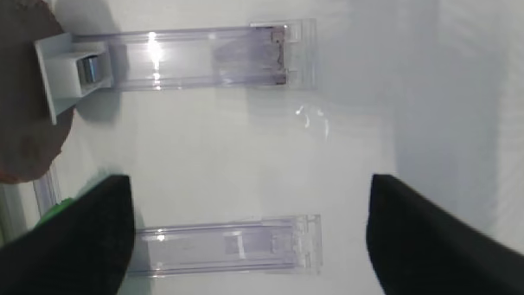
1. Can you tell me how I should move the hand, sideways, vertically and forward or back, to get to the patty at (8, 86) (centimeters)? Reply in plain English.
The fingertips need to go 10.1 centimeters to the left, 1.4 centimeters up and 6.6 centimeters forward.
